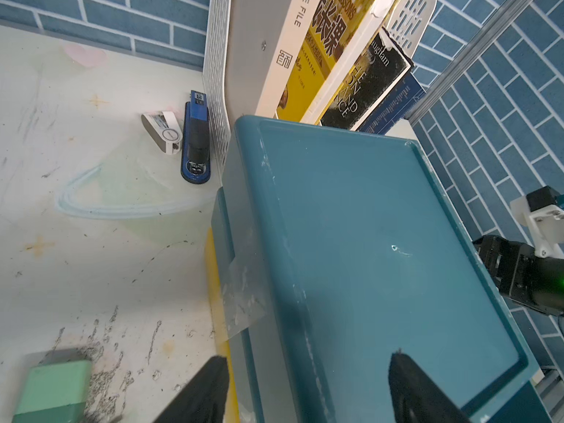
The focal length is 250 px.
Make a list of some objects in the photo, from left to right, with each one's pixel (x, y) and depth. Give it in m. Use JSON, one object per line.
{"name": "green block", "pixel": [57, 393], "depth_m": 0.214}
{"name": "blue stapler", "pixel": [195, 168], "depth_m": 0.374}
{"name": "black book", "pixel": [380, 67], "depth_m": 0.388}
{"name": "dark blue book", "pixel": [407, 91], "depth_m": 0.452}

